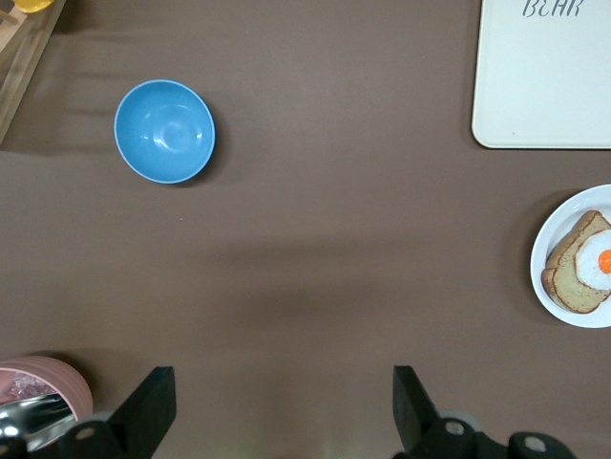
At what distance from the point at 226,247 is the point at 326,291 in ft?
0.564

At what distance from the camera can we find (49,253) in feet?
1.893

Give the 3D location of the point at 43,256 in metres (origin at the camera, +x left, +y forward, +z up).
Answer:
(0.418, 0.578, -0.036)

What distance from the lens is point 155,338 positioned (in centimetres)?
60.4

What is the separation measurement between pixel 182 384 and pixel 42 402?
0.717ft

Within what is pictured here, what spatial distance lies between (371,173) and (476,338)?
0.323 m

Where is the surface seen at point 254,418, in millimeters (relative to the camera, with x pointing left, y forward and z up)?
(93, 631, -316)

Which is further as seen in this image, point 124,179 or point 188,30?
point 124,179

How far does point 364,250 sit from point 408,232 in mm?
73

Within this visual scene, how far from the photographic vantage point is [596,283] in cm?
55.5

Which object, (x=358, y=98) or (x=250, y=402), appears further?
(x=250, y=402)

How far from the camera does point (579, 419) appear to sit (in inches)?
24.92

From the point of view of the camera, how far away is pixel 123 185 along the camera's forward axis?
557 millimetres

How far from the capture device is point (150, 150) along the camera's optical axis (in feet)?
1.755

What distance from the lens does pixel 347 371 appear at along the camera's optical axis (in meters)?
0.614

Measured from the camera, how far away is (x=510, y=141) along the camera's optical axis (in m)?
0.543

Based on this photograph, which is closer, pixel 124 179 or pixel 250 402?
pixel 124 179

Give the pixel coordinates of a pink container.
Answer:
[38, 382]
